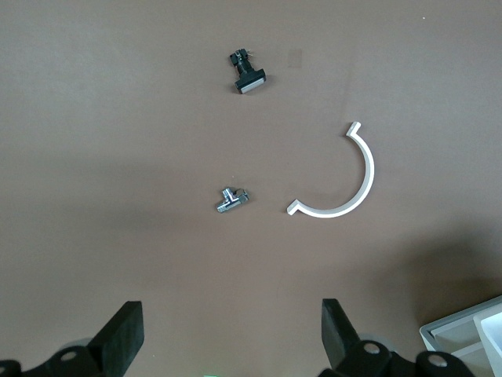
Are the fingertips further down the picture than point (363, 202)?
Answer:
yes
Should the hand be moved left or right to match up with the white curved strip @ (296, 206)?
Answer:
right
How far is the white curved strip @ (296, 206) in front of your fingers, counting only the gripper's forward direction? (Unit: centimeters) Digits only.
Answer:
37.1
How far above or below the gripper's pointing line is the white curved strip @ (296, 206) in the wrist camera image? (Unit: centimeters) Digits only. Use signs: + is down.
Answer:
-0.5
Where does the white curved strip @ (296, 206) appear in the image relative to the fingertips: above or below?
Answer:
above
